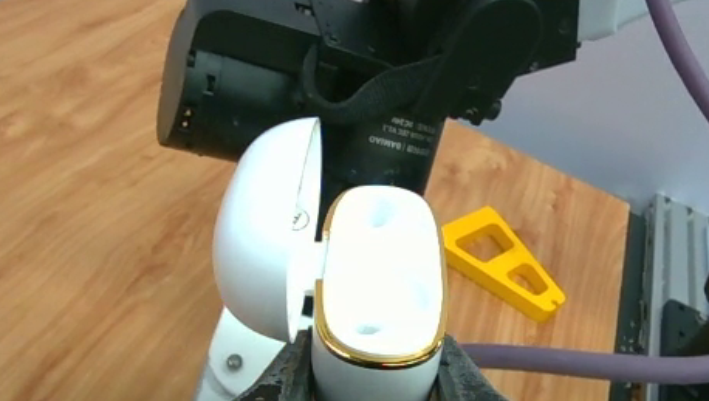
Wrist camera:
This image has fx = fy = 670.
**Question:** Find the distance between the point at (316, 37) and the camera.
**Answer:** 9.9 inches

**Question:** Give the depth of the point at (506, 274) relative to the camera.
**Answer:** 23.3 inches

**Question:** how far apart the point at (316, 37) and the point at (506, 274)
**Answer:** 15.4 inches

